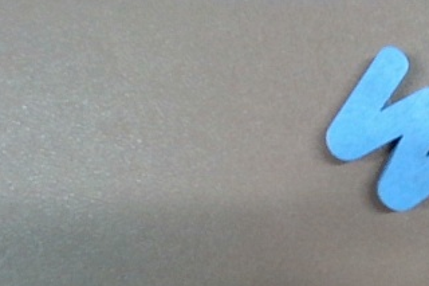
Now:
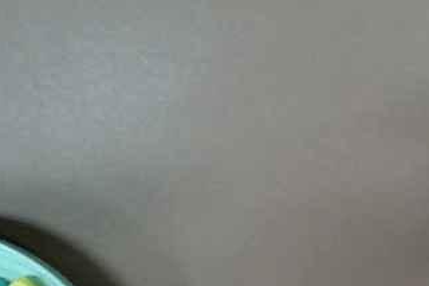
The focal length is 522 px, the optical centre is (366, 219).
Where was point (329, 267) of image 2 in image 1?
out of view
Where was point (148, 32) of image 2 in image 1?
out of view
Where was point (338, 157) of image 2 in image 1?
out of view
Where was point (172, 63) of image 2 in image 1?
out of view
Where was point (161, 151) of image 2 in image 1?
out of view
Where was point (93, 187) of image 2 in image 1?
out of view
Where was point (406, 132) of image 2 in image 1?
out of view
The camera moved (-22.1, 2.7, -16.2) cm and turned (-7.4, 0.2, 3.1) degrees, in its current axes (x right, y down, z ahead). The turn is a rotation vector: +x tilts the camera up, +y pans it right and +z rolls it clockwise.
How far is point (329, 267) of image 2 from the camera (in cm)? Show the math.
In image 1: out of view, so can't triangulate
Estimated depth: about 31.6 cm
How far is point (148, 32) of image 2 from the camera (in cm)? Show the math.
In image 1: out of view, so can't triangulate
Estimated depth: about 27.9 cm
